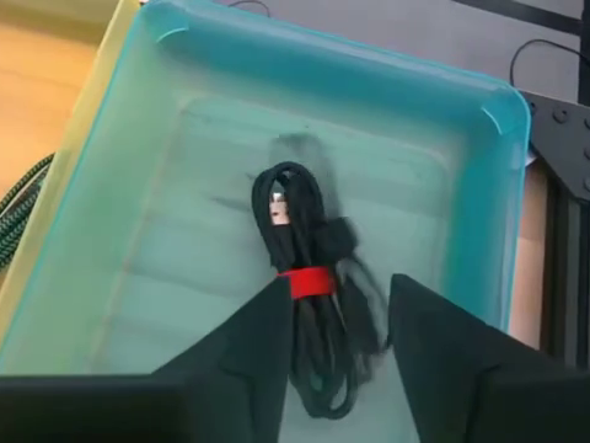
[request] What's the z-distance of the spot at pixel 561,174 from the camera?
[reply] 22.7cm
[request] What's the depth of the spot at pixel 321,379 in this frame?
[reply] 19.2cm
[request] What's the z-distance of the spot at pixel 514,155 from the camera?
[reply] 18.7cm
